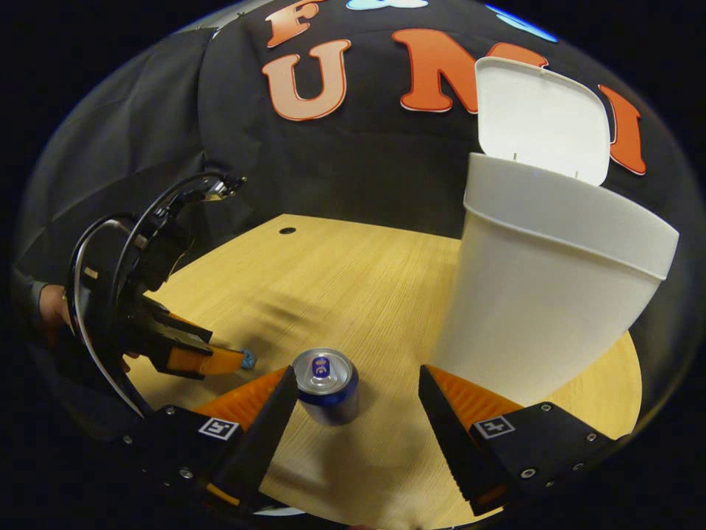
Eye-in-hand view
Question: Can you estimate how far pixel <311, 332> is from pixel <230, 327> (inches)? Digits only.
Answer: 6

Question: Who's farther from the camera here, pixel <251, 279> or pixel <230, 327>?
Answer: pixel <251, 279>

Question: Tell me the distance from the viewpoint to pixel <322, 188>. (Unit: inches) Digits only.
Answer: 26

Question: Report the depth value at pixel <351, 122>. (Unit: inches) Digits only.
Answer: 19

